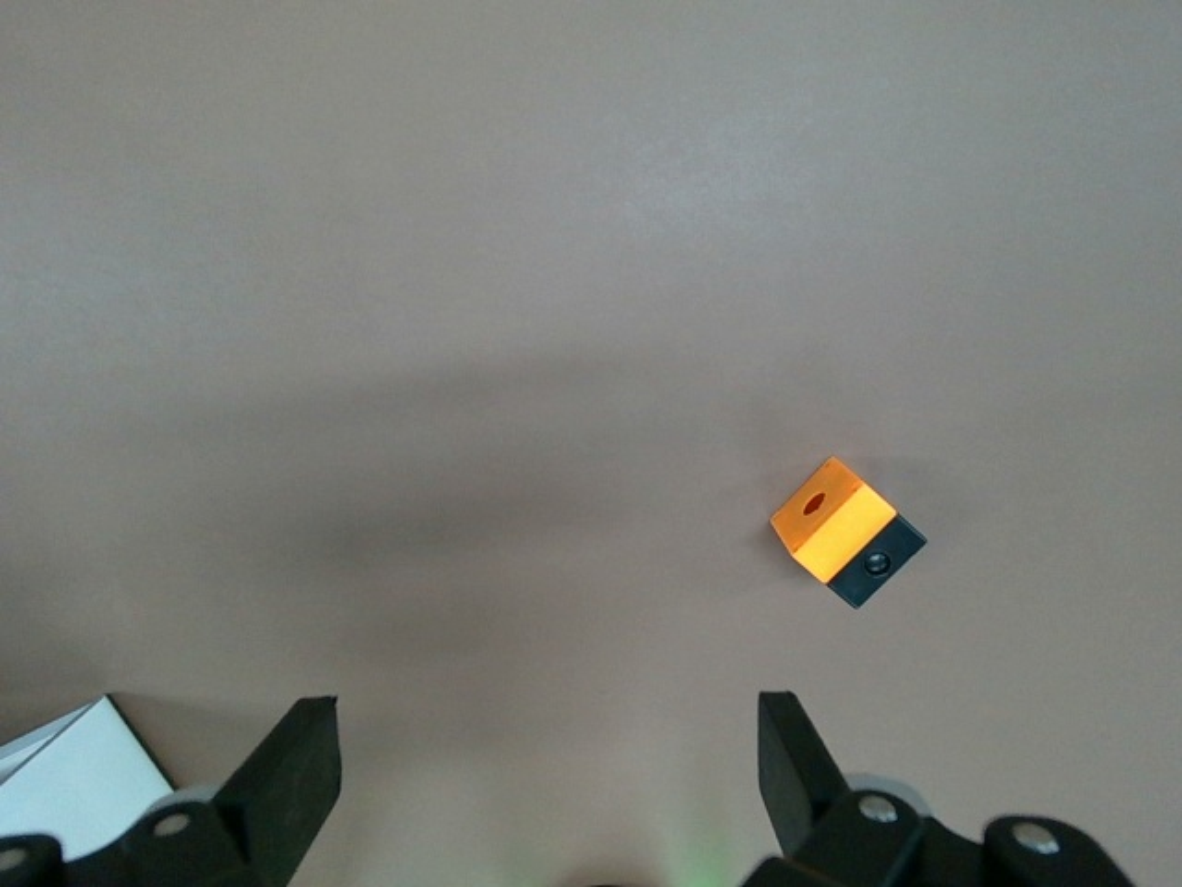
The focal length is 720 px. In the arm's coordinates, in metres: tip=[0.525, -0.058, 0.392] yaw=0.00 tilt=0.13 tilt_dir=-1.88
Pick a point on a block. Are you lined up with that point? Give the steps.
Block: pixel (835, 525)
Spot straight below the gripper: (596, 402)
Gap right in the image ≈ 0.168 m
Gap up in the image ≈ -0.075 m
Image right, in the arm's axes = (cos(yaw), sin(yaw)) = (cos(0.00), sin(0.00)) = (1.000, 0.000)
Image up, in the arm's axes = (-sin(yaw), cos(yaw)) = (0.000, 1.000)
Move = gap right × image right + gap up × image up = 0.168 × (1.000, 0.000) + (-0.075) × (0.000, 1.000) = (0.168, -0.075) m
Target = tip + move = (0.525, -0.058) + (0.168, -0.075) = (0.693, -0.133) m
Length of the move = √(0.168² + (-0.075)²) = 0.184 m
Lined up (within 0.02 m)? 0.184 ≥ 0.02, so no
